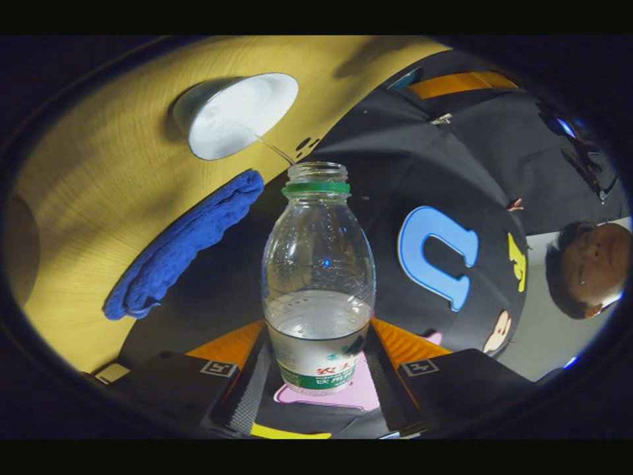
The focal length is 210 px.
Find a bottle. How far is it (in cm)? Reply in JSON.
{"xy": [318, 277], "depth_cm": 10.1}
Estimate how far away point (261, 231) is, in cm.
48.4
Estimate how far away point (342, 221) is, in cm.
10.7
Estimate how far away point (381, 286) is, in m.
0.522
